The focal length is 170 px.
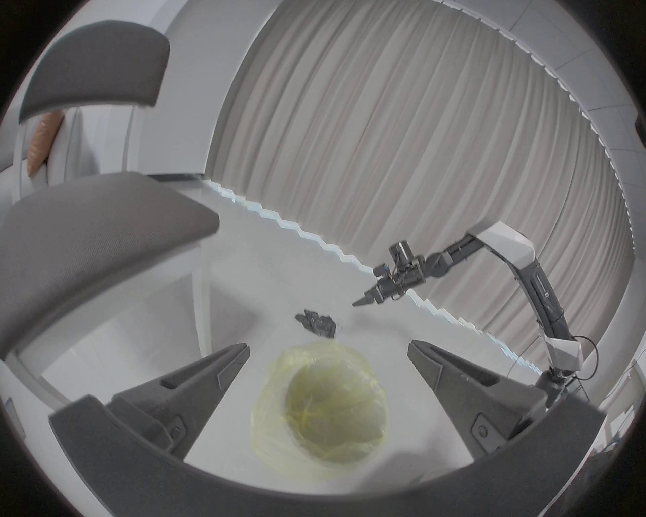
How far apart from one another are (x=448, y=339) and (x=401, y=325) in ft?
1.505

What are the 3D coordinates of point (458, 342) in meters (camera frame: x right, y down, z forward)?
(1.025, 0.622, 1.044)

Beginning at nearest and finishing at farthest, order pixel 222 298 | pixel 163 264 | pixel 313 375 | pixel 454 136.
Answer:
pixel 163 264 < pixel 313 375 < pixel 222 298 < pixel 454 136

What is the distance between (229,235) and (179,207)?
0.918 m

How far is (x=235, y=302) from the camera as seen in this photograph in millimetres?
654

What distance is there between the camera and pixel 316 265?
1.184m

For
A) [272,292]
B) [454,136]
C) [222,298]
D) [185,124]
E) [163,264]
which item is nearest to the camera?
[163,264]

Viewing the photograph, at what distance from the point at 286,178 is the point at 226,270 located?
1054mm

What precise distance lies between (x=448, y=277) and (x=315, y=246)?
1158mm

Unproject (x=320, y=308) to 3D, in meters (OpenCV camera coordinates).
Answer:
(-0.013, 0.238, 0.839)

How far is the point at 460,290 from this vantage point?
4.099ft

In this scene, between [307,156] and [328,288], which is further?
[307,156]

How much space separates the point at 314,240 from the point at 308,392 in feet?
4.181

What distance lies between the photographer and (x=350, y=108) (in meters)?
1.083

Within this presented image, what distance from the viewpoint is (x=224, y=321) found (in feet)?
1.834

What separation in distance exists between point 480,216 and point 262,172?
1.896 m

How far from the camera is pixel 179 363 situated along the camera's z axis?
1.197 ft

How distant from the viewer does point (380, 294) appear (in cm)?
46.0

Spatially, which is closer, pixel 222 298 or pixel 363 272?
pixel 222 298

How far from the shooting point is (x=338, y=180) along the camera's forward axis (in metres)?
1.330

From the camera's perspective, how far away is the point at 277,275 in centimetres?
91.3

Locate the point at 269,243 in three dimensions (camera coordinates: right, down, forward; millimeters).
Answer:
(-368, -113, 1163)

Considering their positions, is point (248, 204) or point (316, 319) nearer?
point (316, 319)
